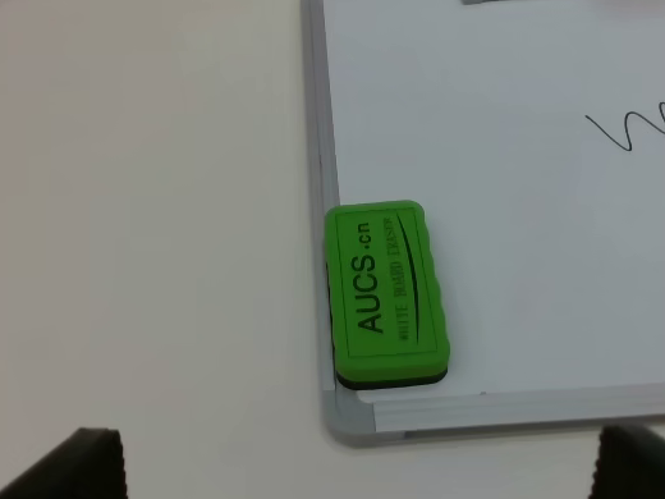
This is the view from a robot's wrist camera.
nearer item, the spot at (186, 220) vs the spot at (148, 19): the spot at (186, 220)
the spot at (152, 150)/the spot at (33, 8) farther from lens: the spot at (33, 8)
distance camera to the spot at (482, 133): 512mm
distance camera to the spot at (649, 15): 576mm
distance the spot at (45, 134) to the spot at (152, 150): 77mm
range the spot at (148, 19) to the spot at (649, 15): 373mm
estimated depth of the spot at (45, 134): 529mm
the spot at (482, 133) to the spot at (33, 8) dist: 365mm
